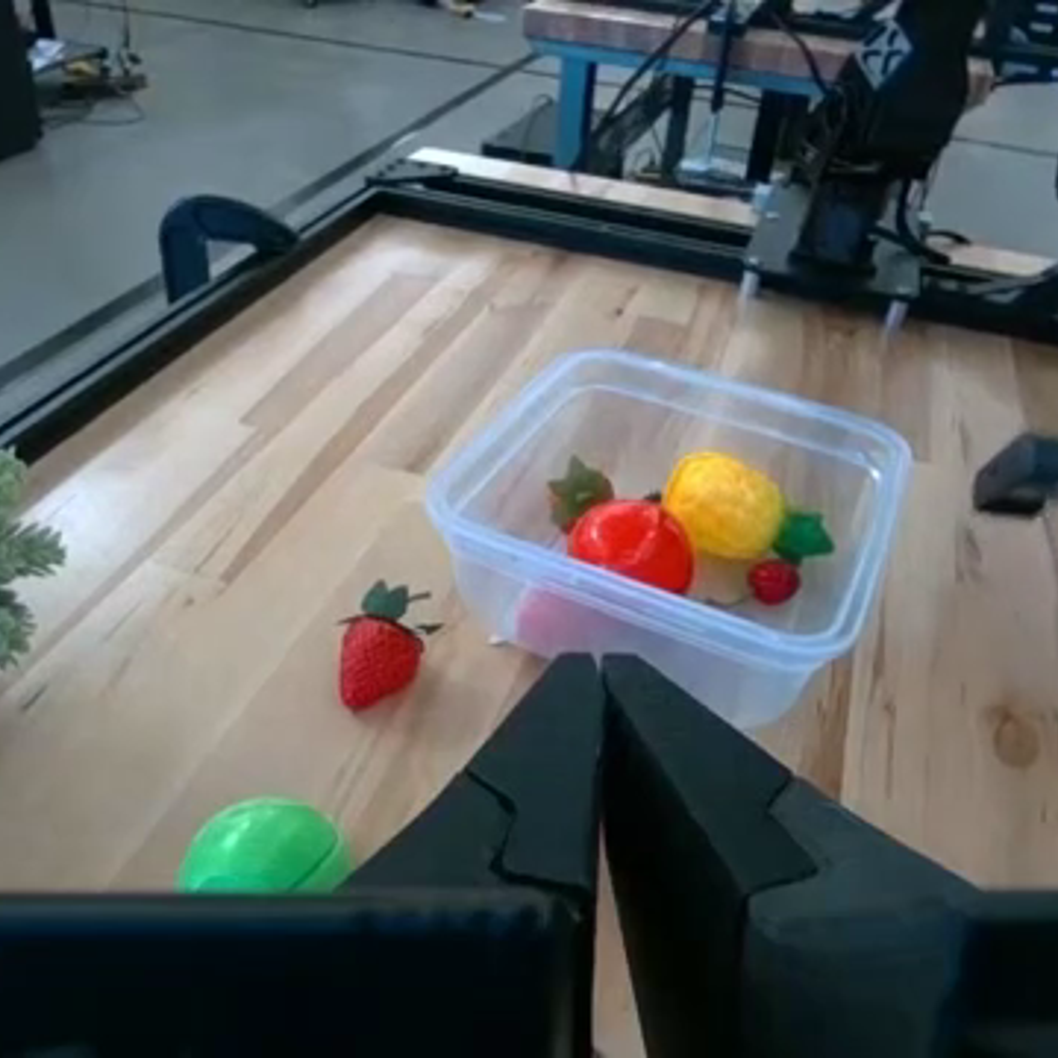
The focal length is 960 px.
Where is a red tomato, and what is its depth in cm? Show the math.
Pixel: (627, 539)
Edge pixels: (581, 518), (691, 558)
Size in pixels = sqrt((691 - 581)^2 + (558 - 518)^2) = 117 px
True size ≈ 4.9 cm
Depth = focal length * true size / size in pixels = 960 * 4.9 / 117 = 40.2 cm
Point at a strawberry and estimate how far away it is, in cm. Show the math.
Pixel: (380, 659)
Edge pixels: (350, 707), (408, 592)
Size in pixels = sqrt((408 - 350)^2 + (707 - 592)^2) = 129 px
True size ≈ 5.3 cm
Depth = focal length * true size / size in pixels = 960 * 5.3 / 129 = 39.4 cm
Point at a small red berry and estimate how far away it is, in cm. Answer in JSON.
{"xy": [771, 574], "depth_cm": 42.4}
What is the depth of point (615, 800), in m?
0.09
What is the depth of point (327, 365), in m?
0.58
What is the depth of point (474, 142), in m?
3.69
